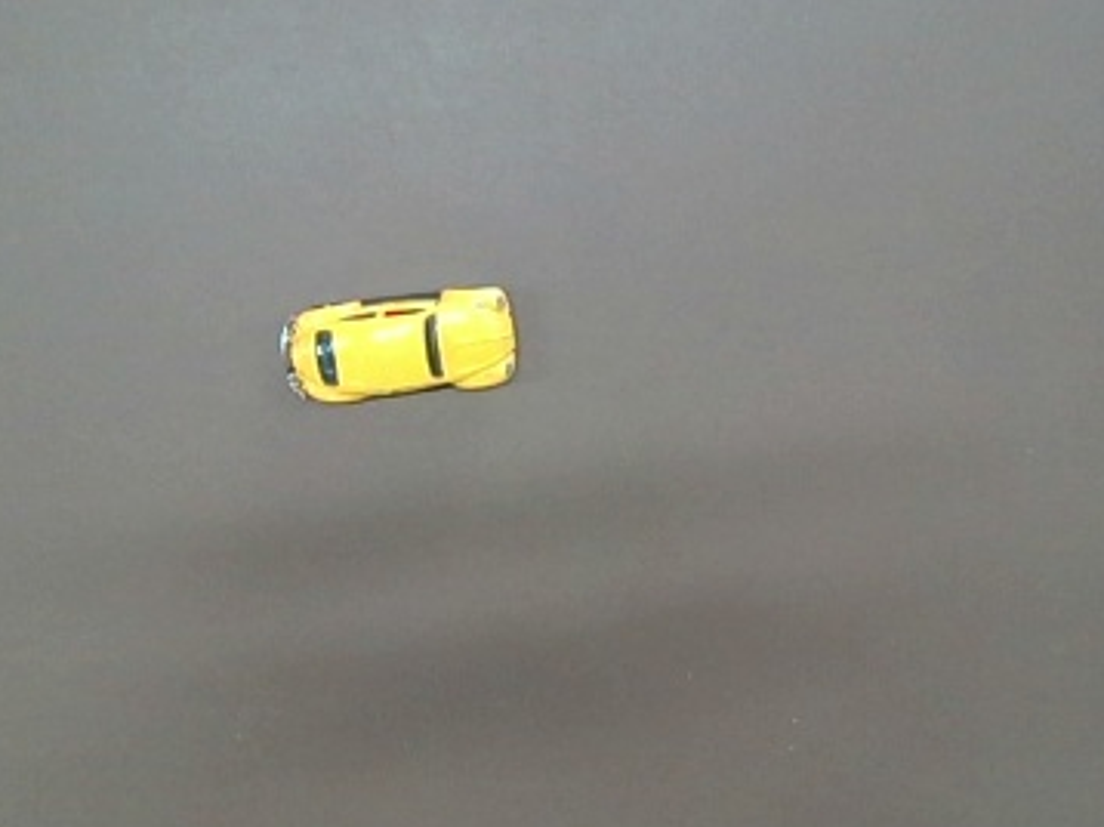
Q: What does the yellow beetle car measure across?
A: Maybe 45 millimetres.
Q: In the real world, how long is the yellow beetle car?
A: I make the yellow beetle car about 107 millimetres.
